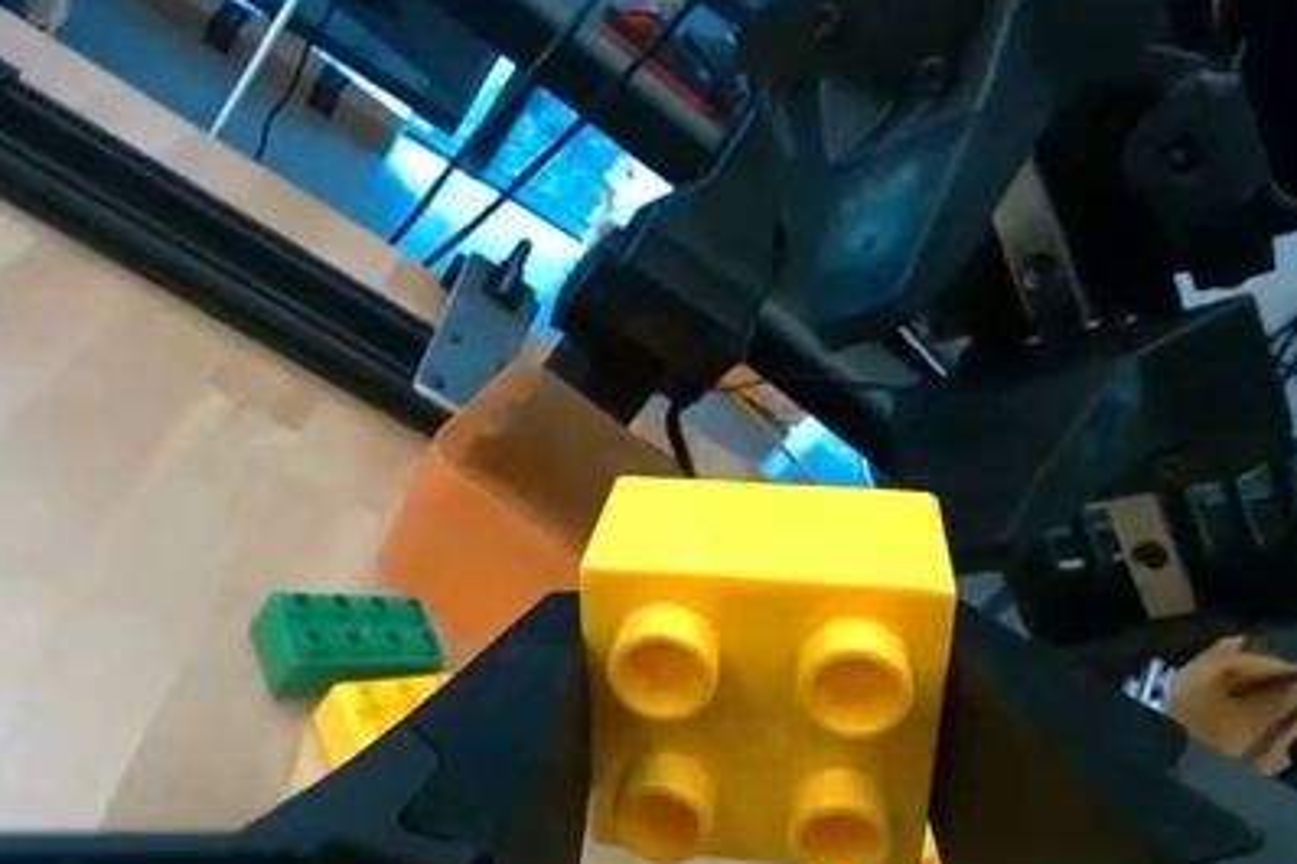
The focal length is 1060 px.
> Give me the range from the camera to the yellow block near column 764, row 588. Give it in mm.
90 mm.
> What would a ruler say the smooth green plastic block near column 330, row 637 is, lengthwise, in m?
0.066 m.
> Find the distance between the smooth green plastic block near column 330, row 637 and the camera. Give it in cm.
37.7 cm.
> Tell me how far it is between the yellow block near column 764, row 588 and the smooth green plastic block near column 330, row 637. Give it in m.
0.315 m.
